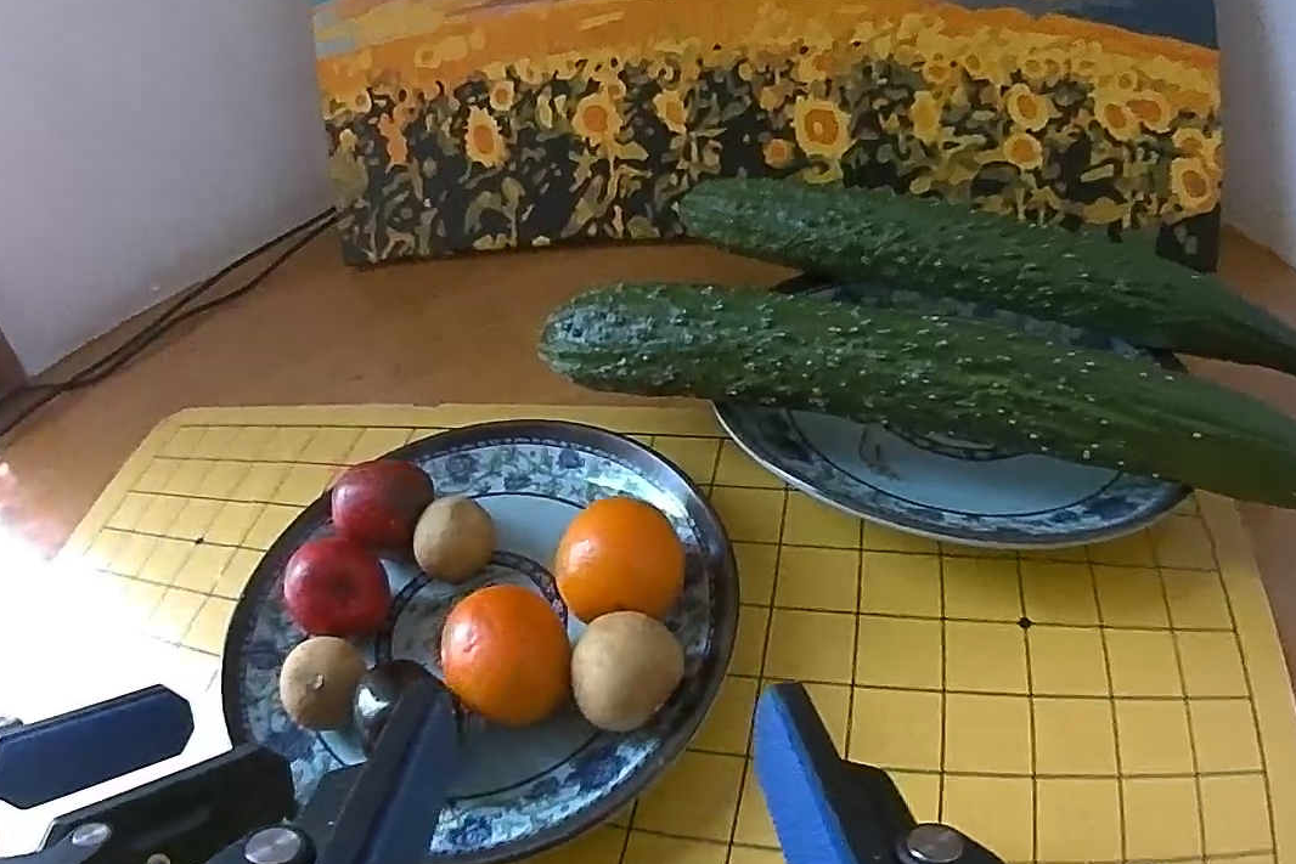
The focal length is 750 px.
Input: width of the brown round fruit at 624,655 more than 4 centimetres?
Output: Nope.
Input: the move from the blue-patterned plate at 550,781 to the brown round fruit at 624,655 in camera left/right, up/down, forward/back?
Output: Right by 1.7 centimetres, up by 3.2 centimetres and back by 0.6 centimetres.
